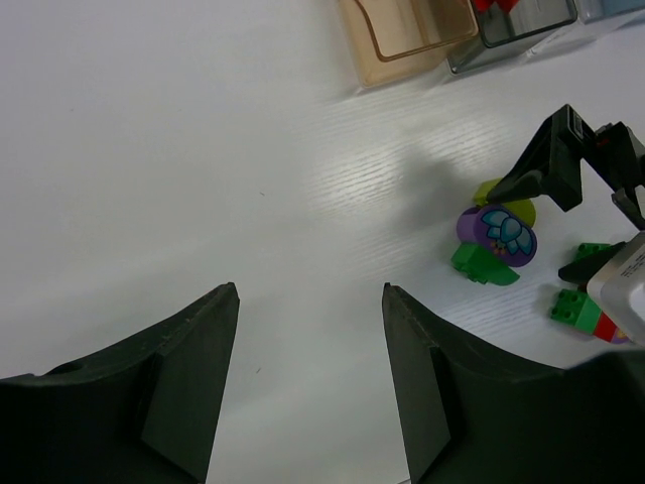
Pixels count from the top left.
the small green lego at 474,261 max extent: 5 cm
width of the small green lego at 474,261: 3 cm
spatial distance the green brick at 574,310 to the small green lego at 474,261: 11 cm
